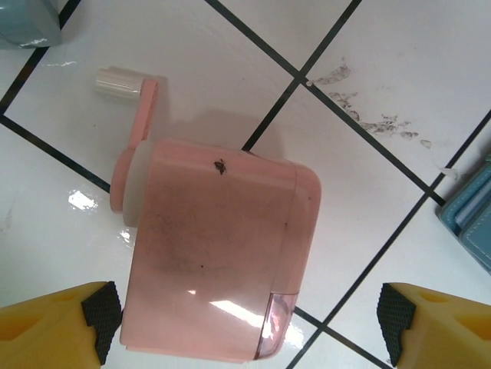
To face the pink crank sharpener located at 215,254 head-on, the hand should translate 10 millimetres left and 11 millimetres up.
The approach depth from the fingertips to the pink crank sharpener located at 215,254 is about 7 millimetres.
